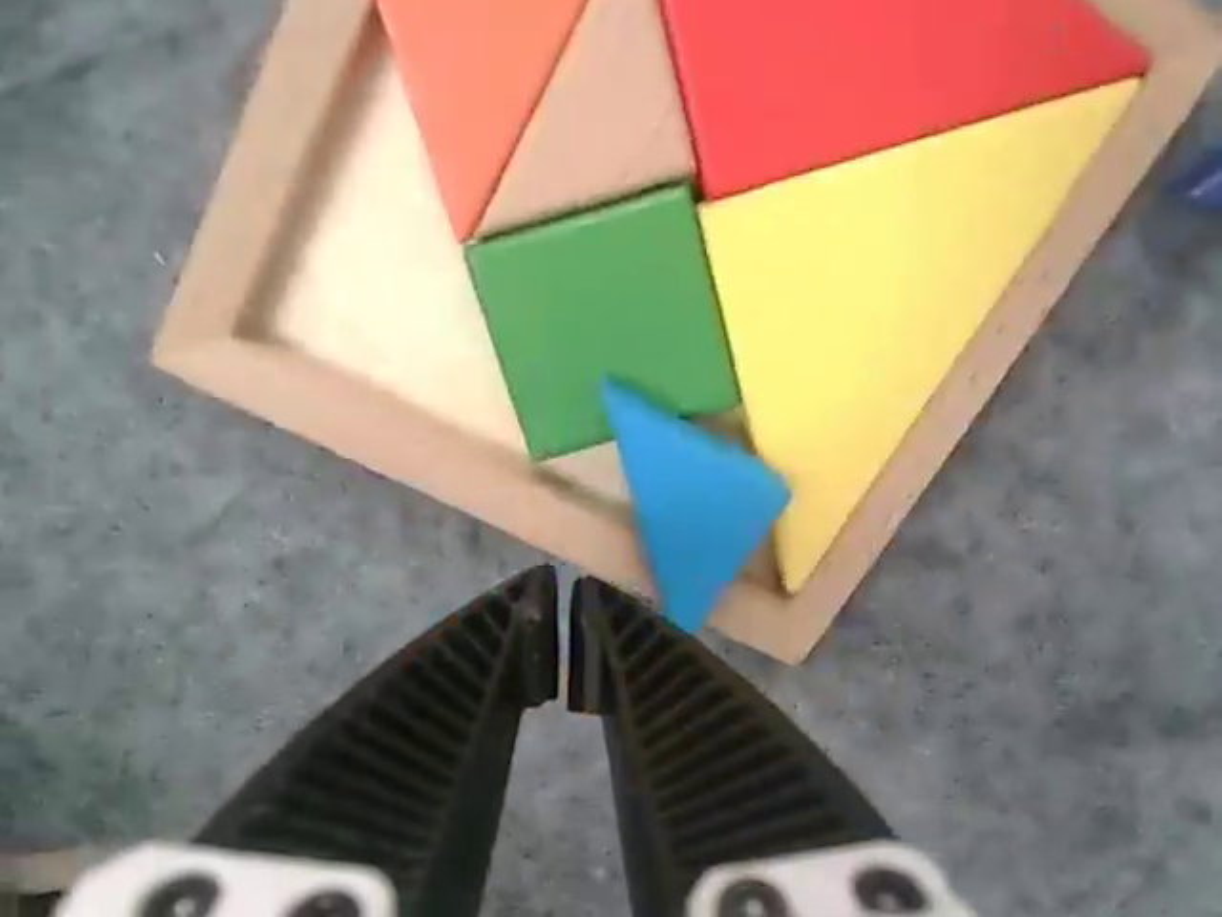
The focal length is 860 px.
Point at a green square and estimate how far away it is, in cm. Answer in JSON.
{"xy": [602, 316], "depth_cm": 13.1}
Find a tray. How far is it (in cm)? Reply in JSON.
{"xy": [212, 344], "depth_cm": 13.1}
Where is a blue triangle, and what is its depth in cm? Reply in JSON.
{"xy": [692, 501], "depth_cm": 13.7}
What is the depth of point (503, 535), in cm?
15.3
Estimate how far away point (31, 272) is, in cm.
13.4
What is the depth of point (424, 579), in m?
0.154
